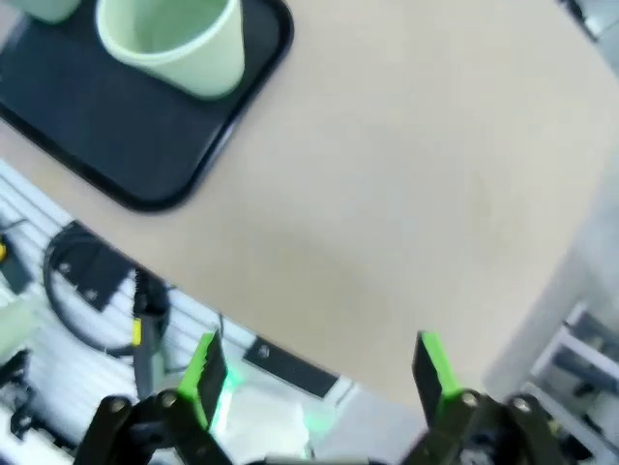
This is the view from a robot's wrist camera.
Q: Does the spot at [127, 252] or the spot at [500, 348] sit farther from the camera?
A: The spot at [500, 348].
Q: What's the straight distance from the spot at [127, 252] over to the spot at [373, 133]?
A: 285 mm.
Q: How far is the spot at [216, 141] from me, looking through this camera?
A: 318 mm.
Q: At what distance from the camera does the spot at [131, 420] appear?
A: 92 mm.
